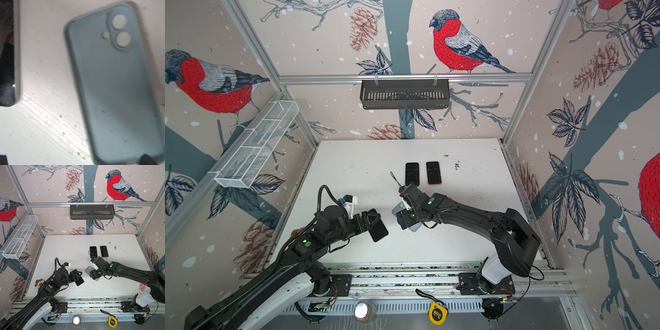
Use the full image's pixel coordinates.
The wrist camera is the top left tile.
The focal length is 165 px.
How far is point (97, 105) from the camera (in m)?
0.175
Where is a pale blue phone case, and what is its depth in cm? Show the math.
Position in the image: (116, 87)
Opposite edges: (78, 96), (151, 79)
Span in the image = sqrt((151 - 78)**2 + (96 - 79)**2) = 75 px
Actual span ~ 7.7 cm
Depth = focal length * actual span / span in the image = 165 * 7.7 / 75 = 16.9 cm
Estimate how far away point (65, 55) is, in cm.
18.3
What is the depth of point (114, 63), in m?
0.171
